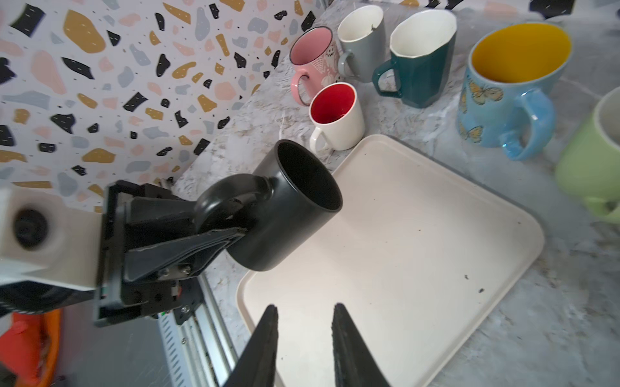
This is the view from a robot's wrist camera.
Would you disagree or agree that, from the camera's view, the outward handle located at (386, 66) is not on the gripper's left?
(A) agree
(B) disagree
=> (A)
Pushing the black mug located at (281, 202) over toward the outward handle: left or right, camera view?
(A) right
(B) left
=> (A)
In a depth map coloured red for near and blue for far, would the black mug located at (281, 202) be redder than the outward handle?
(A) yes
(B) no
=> (A)
